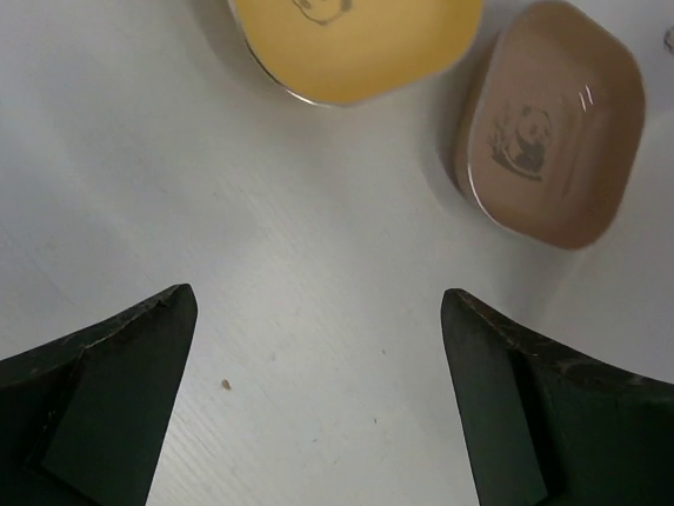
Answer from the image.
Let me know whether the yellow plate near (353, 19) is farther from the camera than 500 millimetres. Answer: No
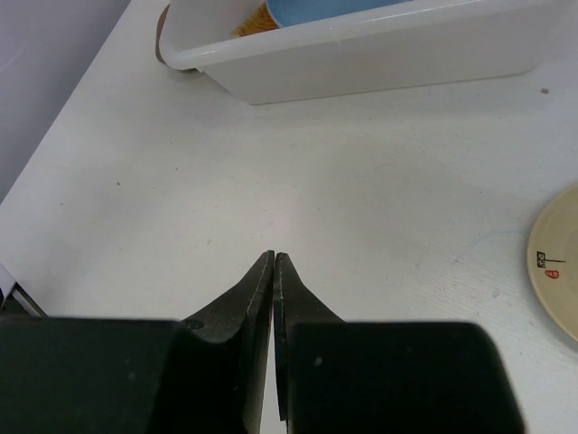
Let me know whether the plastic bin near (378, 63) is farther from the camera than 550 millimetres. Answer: No
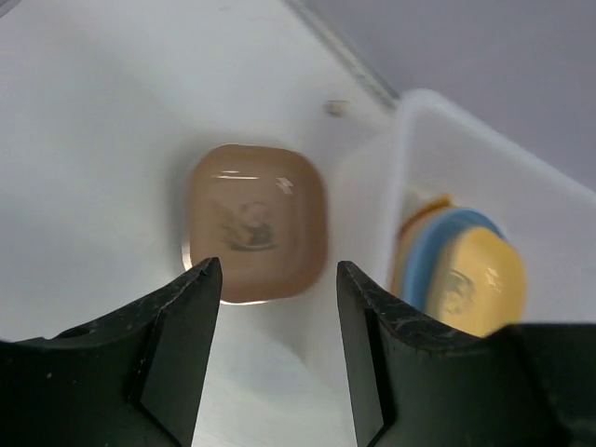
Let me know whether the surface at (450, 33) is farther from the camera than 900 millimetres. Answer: No
